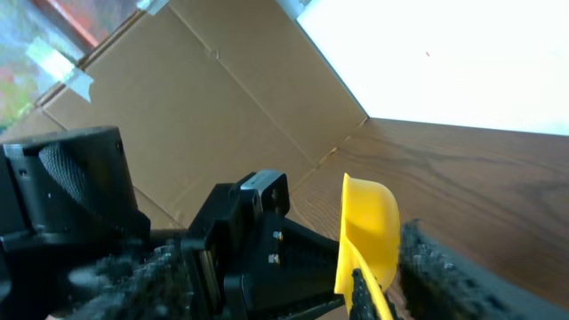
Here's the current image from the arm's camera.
What's the approach distance from the fingertips to the yellow scoop?
(1) 5.8 cm
(2) 3.4 cm
2
How far apart sideways are the gripper tips and the yellow scoop, and in what direction?
(1) left by 4.0 cm
(2) right by 4.0 cm
2
